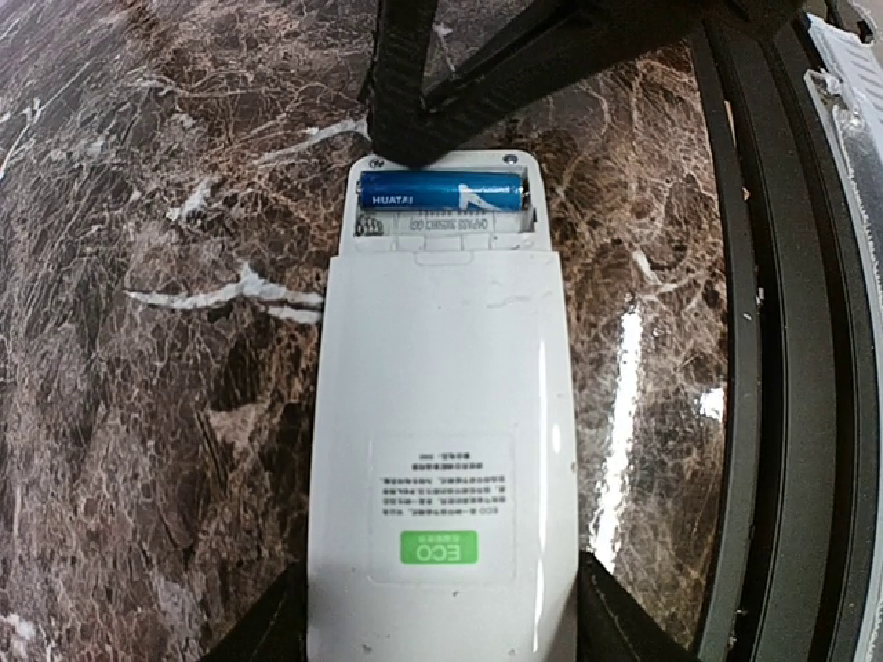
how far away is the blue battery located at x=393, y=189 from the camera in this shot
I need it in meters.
0.118 m
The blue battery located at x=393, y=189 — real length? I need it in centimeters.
4.2 cm
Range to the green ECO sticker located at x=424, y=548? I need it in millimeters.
84 mm
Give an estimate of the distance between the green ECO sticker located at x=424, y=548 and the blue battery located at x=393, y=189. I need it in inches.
3.4 in
